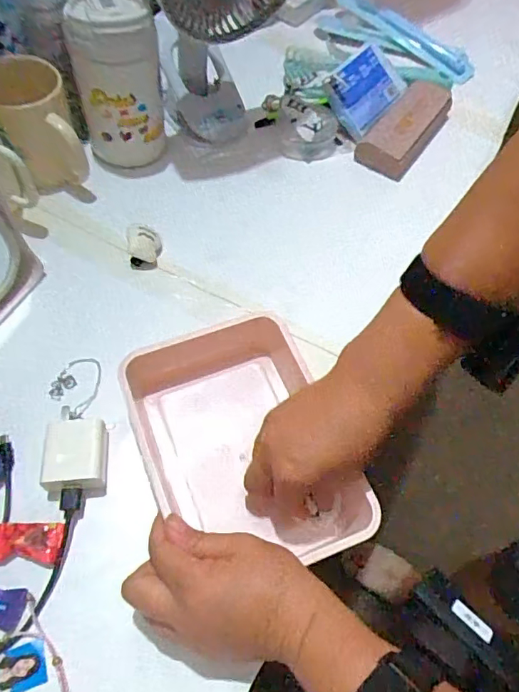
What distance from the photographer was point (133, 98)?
53.5cm

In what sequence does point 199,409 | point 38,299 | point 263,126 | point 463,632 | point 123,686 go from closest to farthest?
point 463,632 < point 123,686 < point 199,409 < point 38,299 < point 263,126

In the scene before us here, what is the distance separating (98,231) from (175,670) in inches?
16.83

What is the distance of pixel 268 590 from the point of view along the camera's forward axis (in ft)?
0.982

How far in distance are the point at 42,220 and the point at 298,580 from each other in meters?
0.454

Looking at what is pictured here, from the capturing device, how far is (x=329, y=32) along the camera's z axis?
80.6 cm

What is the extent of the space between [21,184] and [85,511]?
1.103ft

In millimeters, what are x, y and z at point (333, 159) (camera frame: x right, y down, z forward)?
(97, -241, 649)

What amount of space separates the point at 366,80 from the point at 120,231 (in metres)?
0.378

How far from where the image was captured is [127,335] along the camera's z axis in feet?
1.577

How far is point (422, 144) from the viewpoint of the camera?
62.4 cm

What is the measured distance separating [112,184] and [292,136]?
0.227 metres

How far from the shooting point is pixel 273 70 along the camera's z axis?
2.335ft

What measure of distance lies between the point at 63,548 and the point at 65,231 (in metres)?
0.334

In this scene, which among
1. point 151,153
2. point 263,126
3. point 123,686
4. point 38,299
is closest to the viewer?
point 123,686

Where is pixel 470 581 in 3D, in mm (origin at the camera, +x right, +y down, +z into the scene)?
(126, 141, 295)

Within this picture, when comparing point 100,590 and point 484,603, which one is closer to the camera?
point 484,603

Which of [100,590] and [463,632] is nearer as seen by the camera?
[463,632]

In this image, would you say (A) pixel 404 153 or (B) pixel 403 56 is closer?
(A) pixel 404 153

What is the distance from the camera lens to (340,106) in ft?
2.106

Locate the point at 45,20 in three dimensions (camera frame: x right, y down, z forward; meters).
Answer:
(-0.217, -0.330, 0.519)

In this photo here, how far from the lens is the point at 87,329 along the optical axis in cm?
48.4

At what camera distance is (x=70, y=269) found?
0.527 meters
